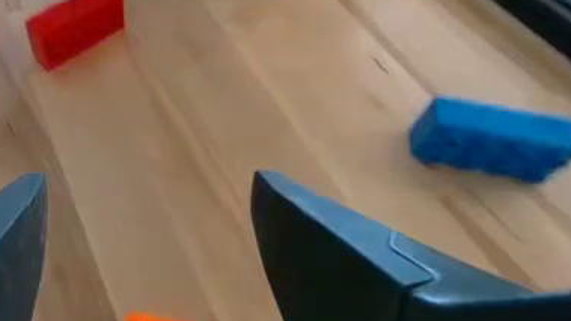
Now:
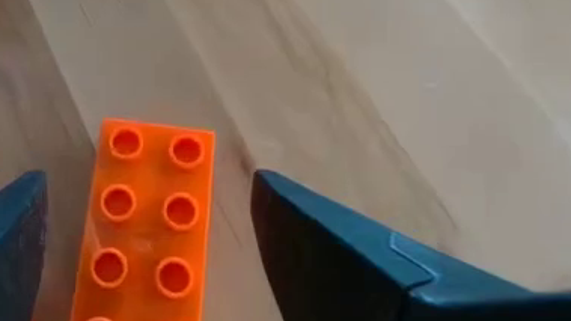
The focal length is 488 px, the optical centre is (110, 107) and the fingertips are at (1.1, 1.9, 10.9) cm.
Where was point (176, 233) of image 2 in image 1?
out of view
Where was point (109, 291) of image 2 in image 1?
out of view
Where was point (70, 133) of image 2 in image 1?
[104, 316]
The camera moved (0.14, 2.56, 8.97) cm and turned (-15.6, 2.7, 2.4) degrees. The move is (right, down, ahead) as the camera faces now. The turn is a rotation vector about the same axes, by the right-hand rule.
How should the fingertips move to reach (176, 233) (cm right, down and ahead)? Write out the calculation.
Match in image 1: out of view, so can't triangulate
Estimated depth ~ 12.3 cm
Right of the camera = (x - centre x) * depth / focal length = (176 - 110) * 12.3 / 488 = 1.7 cm
Down from the camera = (y - centre y) * depth / focal length = (233 - 107) * 12.3 / 488 = 3.2 cm
From the fingertips = (right, down, depth) - fingertips = (1.7, 3.2, 12.3) - (1.1, 1.9, 10.9) = (0.6, 1.3, 1.4) cm
Would closing now pinch that exact spot? maybe
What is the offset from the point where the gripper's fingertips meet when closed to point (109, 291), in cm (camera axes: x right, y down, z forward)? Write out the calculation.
Match in image 1: out of view, so can't triangulate
Estimated depth ~ 11.8 cm
Right of the camera = (x - centre x) * depth / focal length = (109 - 110) * 11.8 / 488 = 0.0 cm
Down from the camera = (y - centre y) * depth / focal length = (291 - 107) * 11.8 / 488 = 4.4 cm
From the fingertips = (right, down, depth) - fingertips = (0.0, 4.4, 11.8) - (1.1, 1.9, 10.9) = (-1.1, 2.5, 0.9) cm
Would closing now pinch that exact spot? no
